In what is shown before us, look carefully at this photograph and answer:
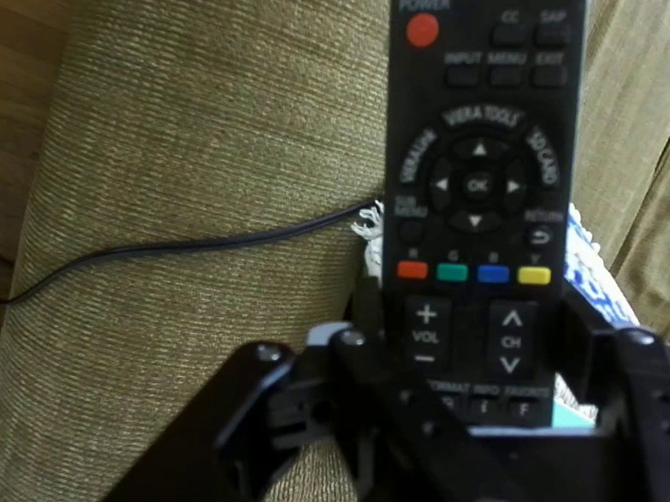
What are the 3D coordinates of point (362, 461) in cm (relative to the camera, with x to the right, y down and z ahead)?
(0.6, 4.1, 10.7)

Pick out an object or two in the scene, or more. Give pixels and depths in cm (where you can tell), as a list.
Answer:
- black remote control [482, 165]: 14.4 cm
- black cord [190, 246]

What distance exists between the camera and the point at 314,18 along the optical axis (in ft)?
1.047

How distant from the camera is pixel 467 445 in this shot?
82 mm

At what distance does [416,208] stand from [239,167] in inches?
7.83

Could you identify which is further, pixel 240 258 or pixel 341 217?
pixel 341 217

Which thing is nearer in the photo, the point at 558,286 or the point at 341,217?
the point at 558,286

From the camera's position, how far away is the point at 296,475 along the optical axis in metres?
0.384

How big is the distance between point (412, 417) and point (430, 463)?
0.013 m

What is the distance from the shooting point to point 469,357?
0.494 feet

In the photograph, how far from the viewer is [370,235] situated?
356mm

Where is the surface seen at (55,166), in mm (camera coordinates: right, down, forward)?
(-170, -52, 338)

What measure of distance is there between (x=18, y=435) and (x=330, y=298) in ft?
0.706

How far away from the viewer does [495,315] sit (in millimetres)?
147

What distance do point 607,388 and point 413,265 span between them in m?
0.058

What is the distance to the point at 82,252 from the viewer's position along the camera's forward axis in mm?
330

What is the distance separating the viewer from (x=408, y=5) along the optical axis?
0.141 m

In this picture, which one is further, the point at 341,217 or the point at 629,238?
the point at 629,238
